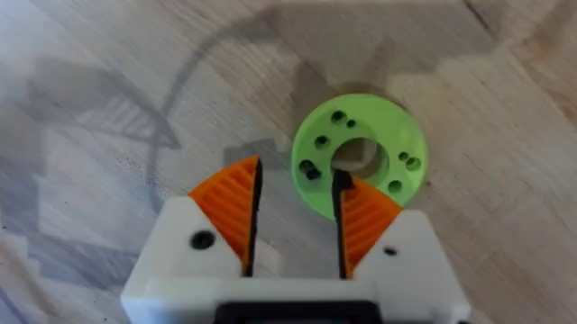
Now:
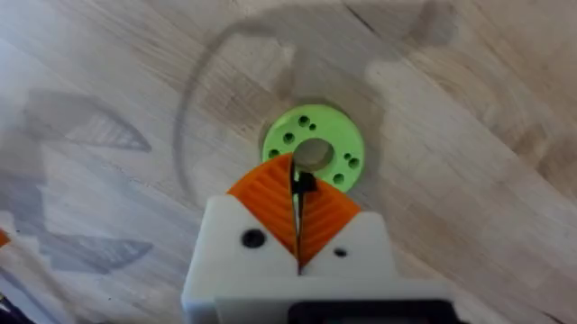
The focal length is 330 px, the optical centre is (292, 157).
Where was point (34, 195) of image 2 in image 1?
[29, 187]
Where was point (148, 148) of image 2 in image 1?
[176, 146]
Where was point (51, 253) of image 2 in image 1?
[42, 258]
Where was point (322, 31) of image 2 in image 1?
[421, 21]
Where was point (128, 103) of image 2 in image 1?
[159, 86]
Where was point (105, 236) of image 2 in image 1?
[110, 246]
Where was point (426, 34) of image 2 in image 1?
[556, 40]
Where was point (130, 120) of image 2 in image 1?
[159, 108]
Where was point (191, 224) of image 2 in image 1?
hidden
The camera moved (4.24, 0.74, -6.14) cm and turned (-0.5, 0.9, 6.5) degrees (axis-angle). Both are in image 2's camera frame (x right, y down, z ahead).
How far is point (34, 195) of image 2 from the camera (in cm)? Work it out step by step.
Same point in image 1: (29, 187)
Lens distortion: small
With the camera's turn undone = (29, 187) rotated by (0.5, -0.9, -6.5) degrees = (26, 215)
Disparity in y = 215 - 195 = 20 px
Pixels from centre = 215 - 157 = 58 px
Depth = (focal length * move down - pixels from centre * move ahead) / disparity = (330 * 0.74 - 58 * (-6.14)) / 20 = (244.2 - (-356.12)) / 20 = 600.32 / 20 = 30.0 cm
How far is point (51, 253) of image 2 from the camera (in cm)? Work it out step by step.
Same point in image 1: (42, 258)
Lens distortion: small
With the camera's turn undone = (42, 258) rotated by (0.5, -0.9, -6.5) degrees = (48, 284)
Disparity in y = 284 - 253 = 31 px
Pixels from centre = 284 - 157 = 127 px
Depth = (focal length * move down - pixels from centre * move ahead) / disparity = (330 * 0.74 - 127 * (-6.14)) / 31 = (244.2 - (-779.78)) / 31 = 1023.98 / 31 = 33.0 cm
